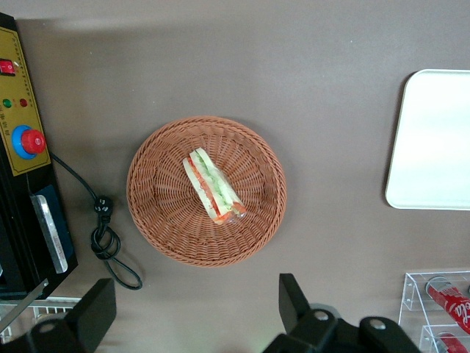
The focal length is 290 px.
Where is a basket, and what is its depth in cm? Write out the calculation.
Location: (162, 212)
Edge pixels: (127, 191), (286, 191)
Size in pixels = 286 - 127 = 159 px
Actual size ≈ 29.1 cm
Depth = focal length · actual size / size in pixels = 290 · 29.1 / 159 = 53.1 cm
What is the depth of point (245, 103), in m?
0.529
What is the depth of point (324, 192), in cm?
57.8
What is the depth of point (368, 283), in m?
0.640
